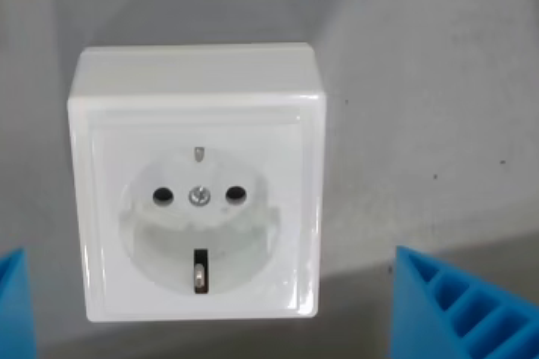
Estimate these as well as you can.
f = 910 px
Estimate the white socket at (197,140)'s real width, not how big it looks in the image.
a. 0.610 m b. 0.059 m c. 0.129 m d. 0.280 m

b

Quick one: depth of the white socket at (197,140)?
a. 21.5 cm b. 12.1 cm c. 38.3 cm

a

